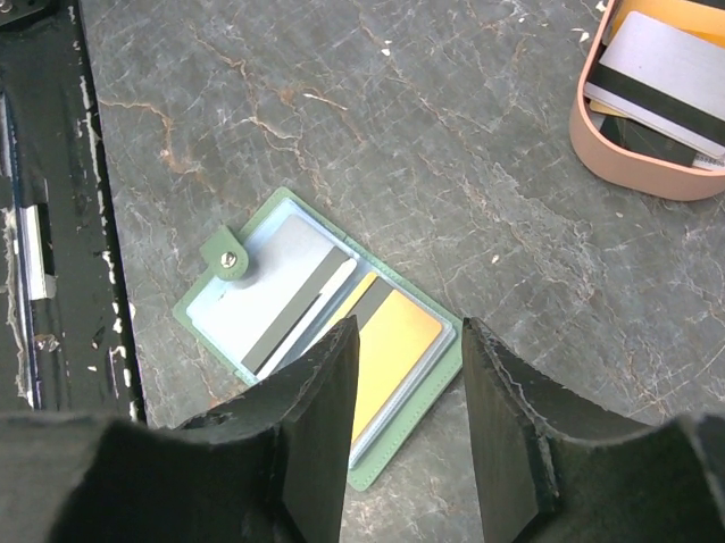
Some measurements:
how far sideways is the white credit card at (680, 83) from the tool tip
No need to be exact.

15 cm to the right

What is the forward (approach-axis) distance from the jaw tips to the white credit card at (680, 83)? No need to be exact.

17 cm

